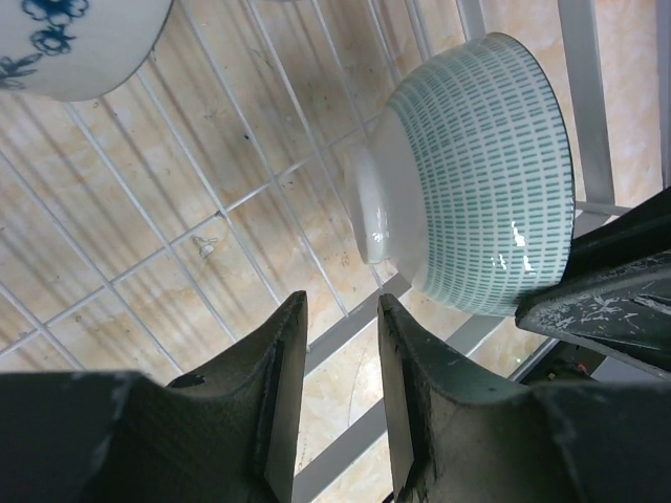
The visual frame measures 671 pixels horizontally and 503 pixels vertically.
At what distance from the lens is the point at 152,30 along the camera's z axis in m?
0.093

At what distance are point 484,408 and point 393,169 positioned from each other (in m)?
0.114

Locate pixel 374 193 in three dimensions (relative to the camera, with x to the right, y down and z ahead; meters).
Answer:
(0.013, -0.022, 0.154)

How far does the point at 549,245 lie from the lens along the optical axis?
12.5cm

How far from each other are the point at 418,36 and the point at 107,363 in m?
0.258

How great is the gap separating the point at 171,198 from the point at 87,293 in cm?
6.1

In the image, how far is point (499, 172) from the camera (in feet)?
0.397

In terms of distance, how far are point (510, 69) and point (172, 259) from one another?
0.175 metres

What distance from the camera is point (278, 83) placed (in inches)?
8.59

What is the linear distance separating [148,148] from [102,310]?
83 millimetres

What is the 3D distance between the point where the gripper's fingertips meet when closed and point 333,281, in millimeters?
117

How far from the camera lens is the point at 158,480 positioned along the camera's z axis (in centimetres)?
3.9

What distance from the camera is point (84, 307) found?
19.7 cm

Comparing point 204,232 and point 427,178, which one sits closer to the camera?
point 427,178

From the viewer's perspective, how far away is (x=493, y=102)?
12.3 centimetres

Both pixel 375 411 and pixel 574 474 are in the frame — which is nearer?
pixel 574 474

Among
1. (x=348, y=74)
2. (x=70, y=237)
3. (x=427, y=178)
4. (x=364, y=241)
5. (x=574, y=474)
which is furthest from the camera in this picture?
(x=348, y=74)

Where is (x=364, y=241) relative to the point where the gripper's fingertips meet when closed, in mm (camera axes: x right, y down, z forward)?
(8, -23, 16)

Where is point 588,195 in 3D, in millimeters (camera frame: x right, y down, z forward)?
(129, -30, 212)

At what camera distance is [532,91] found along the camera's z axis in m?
0.120

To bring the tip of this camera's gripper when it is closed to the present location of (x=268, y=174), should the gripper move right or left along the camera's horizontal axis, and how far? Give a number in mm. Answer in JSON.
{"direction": "left", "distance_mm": 41}

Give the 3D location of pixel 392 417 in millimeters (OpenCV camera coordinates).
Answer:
(13, 40, 99)

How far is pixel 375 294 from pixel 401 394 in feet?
0.464

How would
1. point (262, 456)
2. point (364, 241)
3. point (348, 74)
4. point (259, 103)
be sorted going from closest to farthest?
1. point (262, 456)
2. point (364, 241)
3. point (259, 103)
4. point (348, 74)

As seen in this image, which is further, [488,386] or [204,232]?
[204,232]

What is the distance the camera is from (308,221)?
0.247 meters

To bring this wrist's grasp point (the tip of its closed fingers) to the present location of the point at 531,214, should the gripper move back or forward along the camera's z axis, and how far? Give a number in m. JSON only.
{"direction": "back", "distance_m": 0.028}
